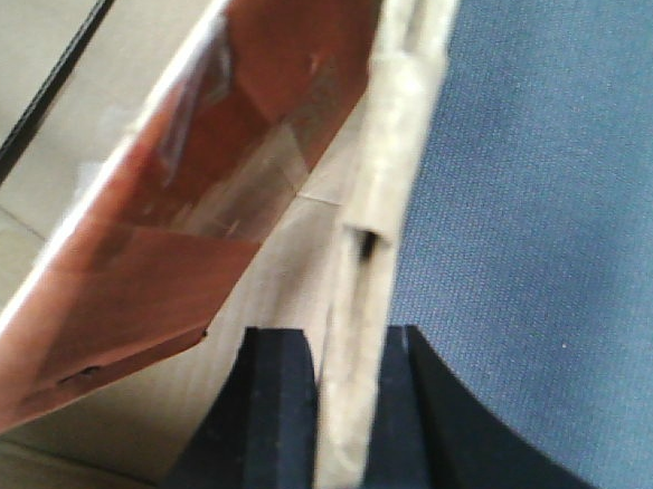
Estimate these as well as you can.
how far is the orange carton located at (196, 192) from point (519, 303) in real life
The distance is about 183 mm.
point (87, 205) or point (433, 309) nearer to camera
Point (87, 205) is closer.
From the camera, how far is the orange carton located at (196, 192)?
The orange carton located at (196, 192) sits about 132 mm away.
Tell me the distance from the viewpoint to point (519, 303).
Somewhere near 263 mm.
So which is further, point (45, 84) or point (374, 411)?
Point (45, 84) is more distant.
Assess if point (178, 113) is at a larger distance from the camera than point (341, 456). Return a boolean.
True
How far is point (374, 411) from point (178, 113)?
Approximately 63 mm.
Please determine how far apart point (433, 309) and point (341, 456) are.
It's about 192 mm.
